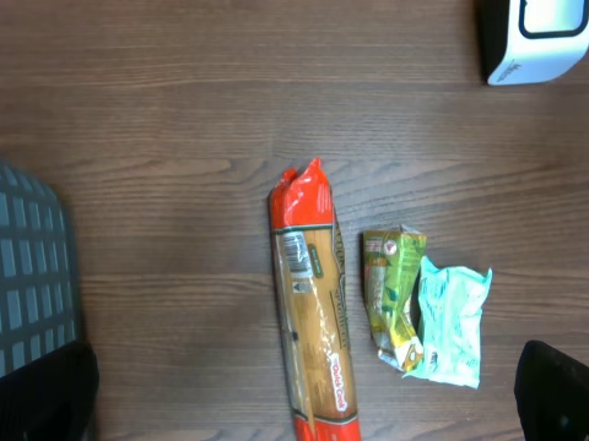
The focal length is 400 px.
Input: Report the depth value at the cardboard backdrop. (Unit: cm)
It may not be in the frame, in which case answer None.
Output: None
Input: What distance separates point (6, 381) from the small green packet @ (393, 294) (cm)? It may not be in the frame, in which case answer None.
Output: That's roughly 33.4 cm.
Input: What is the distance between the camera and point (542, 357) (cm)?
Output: It's roughly 7.9 cm from the lens.
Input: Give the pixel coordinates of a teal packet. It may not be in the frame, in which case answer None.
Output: (449, 325)
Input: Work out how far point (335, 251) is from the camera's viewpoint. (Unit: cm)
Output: About 39.4 cm from the camera.
